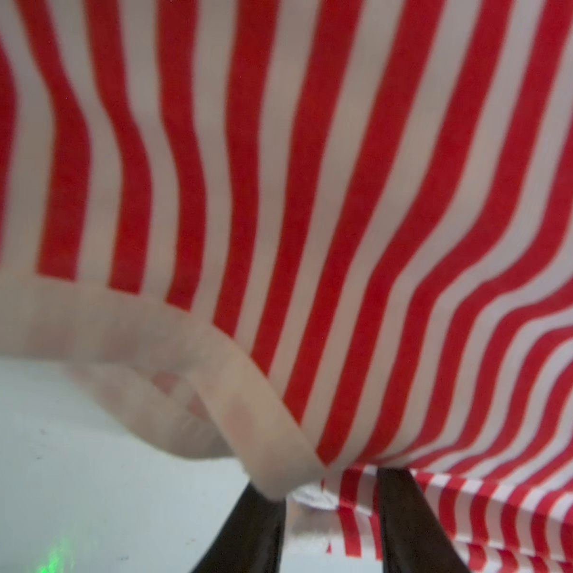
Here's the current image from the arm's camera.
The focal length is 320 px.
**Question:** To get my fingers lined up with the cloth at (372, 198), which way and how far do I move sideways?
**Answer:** right 0.8 cm

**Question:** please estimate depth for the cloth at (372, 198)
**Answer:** ~6.0 cm

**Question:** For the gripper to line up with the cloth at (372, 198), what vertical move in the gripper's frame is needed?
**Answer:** up 7.4 cm

